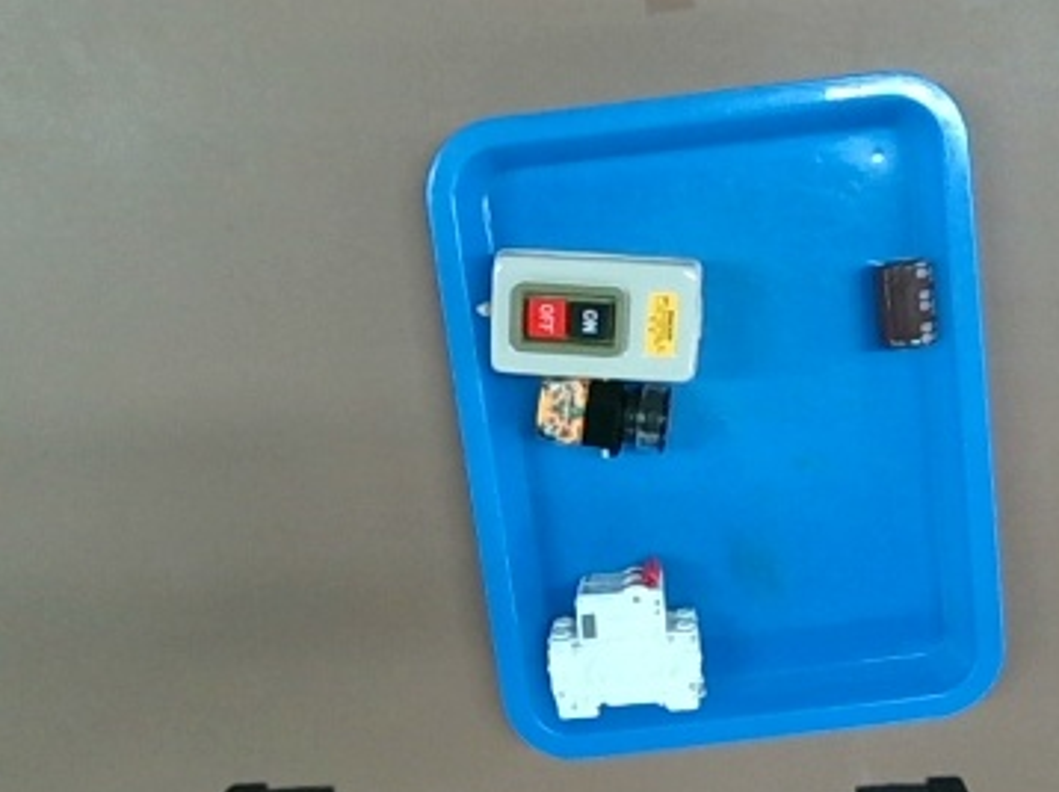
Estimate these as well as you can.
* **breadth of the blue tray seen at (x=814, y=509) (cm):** 26.0
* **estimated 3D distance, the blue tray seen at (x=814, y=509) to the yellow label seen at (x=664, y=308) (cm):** 14.8
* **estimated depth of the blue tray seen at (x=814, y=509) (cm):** 61.3
